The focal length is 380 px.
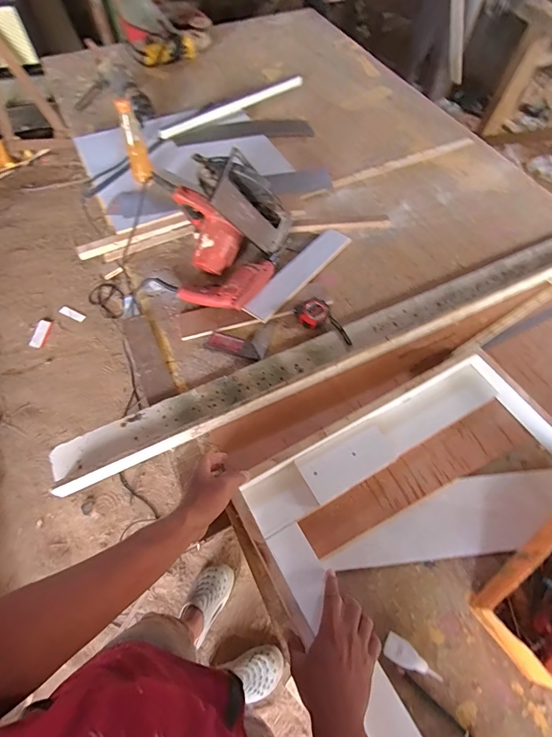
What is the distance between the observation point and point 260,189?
0.83 m

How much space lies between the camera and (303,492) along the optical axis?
0.65m

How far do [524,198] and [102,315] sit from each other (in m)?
1.78

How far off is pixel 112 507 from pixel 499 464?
1.34m

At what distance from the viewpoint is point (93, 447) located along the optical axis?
0.69m

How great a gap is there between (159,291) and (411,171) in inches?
33.22

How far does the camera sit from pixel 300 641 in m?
0.52

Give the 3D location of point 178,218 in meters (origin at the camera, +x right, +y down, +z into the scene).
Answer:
(-0.258, -0.398, 1.002)

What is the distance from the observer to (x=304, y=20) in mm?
1679

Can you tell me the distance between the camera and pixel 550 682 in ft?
1.58

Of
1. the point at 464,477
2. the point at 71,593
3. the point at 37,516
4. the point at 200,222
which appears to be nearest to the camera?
the point at 71,593

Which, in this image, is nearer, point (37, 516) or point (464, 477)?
point (464, 477)

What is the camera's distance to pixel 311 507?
642 millimetres

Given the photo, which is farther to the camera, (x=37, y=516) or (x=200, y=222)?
(x=37, y=516)

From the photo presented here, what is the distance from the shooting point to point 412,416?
0.74 meters

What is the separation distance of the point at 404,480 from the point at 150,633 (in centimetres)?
52.9

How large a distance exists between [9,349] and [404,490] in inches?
73.99

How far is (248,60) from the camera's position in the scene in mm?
1481

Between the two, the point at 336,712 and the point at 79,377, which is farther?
the point at 79,377

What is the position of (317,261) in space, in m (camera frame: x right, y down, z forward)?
(0.104, -0.268, 0.947)

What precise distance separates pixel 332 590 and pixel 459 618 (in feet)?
0.74

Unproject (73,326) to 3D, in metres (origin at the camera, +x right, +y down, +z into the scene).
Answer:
(-1.000, -0.206, 1.862)

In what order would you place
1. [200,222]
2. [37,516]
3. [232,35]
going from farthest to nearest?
1. [232,35]
2. [37,516]
3. [200,222]
